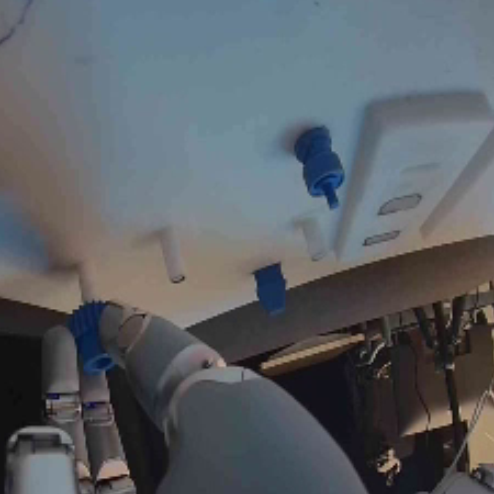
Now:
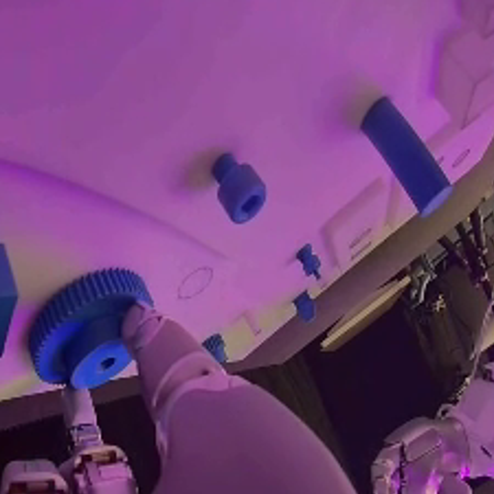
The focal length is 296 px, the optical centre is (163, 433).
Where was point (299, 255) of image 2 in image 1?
[303, 145]
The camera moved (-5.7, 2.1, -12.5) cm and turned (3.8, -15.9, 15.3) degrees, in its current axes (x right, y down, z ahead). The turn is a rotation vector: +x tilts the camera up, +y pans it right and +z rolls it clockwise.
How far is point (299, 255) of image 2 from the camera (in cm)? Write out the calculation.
In image 1: (303, 145)
Lens distortion: too large to triangulate
Estimated depth ≈ 19.4 cm
